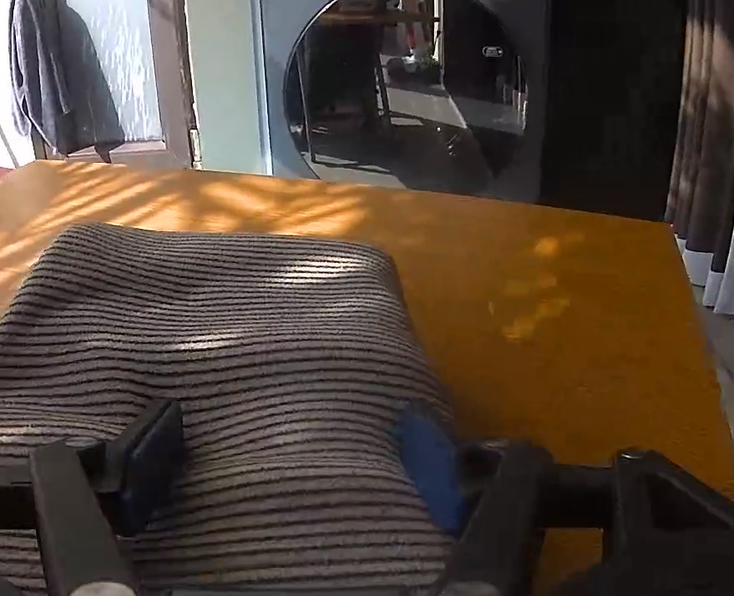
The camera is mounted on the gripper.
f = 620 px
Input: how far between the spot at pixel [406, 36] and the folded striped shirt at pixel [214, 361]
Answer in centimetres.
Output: 114.4
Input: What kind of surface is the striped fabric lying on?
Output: It is lying on a flat orange-brown tabletop that looks like wood.
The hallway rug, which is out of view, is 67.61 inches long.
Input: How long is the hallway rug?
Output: The hallway rug is 67.61 inches long.
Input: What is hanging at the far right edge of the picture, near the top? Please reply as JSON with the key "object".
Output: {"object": "curtain"}
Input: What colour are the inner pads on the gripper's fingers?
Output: Dark blue
